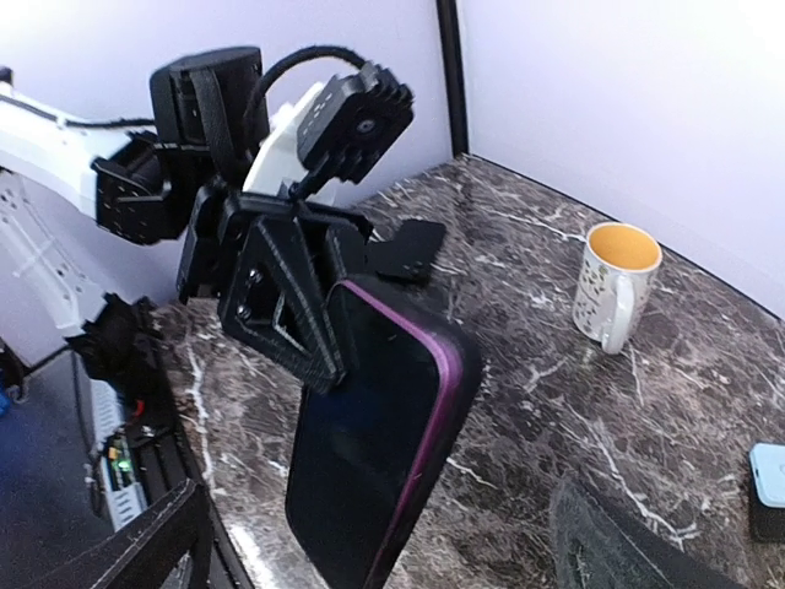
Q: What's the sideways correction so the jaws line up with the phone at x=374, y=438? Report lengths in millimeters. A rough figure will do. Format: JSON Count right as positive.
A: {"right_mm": -3}
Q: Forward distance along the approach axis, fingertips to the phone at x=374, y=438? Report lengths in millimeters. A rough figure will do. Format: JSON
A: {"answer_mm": 46}
